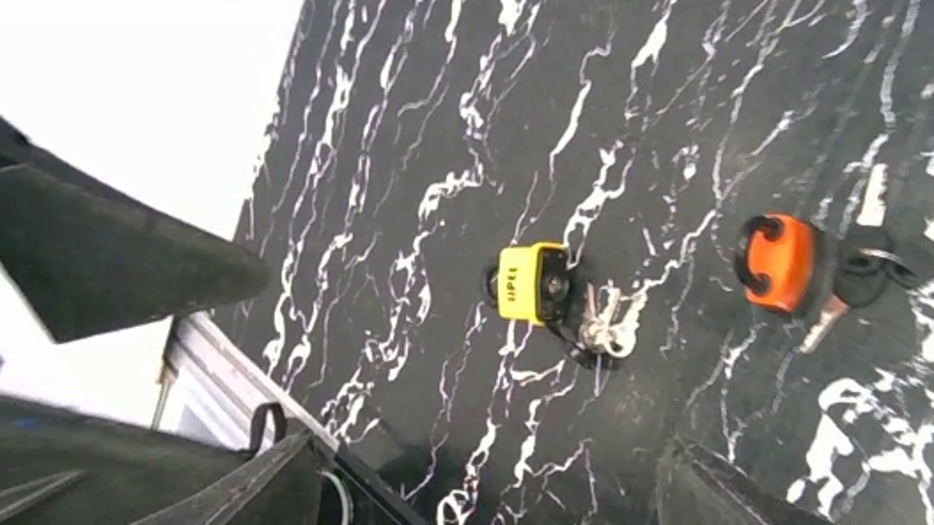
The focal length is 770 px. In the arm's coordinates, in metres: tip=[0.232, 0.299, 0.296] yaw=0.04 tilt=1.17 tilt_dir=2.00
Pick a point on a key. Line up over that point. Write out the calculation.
Key: pixel (862, 268)
Where the gripper would land: (874, 453)
Offset right in the picture ≈ 0.004 m
Offset up in the picture ≈ 0.085 m
Picture right, in the arm's axes = (cos(yaw), sin(yaw)) = (cos(0.04), sin(0.04)) = (0.999, 0.040)
Picture up, in the arm's axes = (-sin(yaw), cos(yaw)) = (-0.040, 0.999)
Move = offset right × picture right + offset up × picture up = 0.004 × (0.999, 0.040) + 0.085 × (-0.040, 0.999) = (0.001, 0.085) m
New position = tip + move = (0.232, 0.299) + (0.001, 0.085) = (0.233, 0.384) m
Distance to move = √(0.001² + 0.085²) = 0.085 m
Lined up already (within 0.02 m)? 0.085 ≥ 0.02, so no
